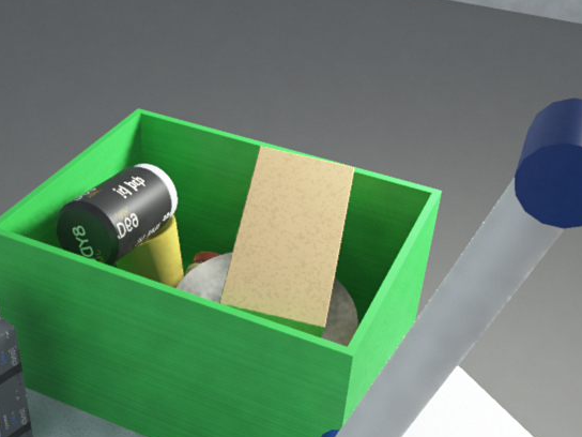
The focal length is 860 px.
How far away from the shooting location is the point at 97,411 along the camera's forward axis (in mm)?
950

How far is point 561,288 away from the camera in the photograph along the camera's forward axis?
2.218 meters

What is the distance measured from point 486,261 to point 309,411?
1.104ft

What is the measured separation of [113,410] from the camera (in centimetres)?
93.6

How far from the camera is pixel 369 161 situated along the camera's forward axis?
2678 mm

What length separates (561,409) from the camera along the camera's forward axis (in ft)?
6.133

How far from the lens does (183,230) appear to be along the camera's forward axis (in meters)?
1.162

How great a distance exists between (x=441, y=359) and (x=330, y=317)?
40.9 cm

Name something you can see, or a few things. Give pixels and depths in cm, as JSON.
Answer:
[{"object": "jar", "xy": [117, 214], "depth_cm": 89.2}]

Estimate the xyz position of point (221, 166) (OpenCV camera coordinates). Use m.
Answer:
(-0.087, -0.065, 1.078)

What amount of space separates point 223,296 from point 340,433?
20.1 centimetres

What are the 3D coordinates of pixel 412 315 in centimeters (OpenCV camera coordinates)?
(14.9, 11.9, 105.4)

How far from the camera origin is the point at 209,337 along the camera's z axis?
81.3cm

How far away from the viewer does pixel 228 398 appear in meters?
0.848
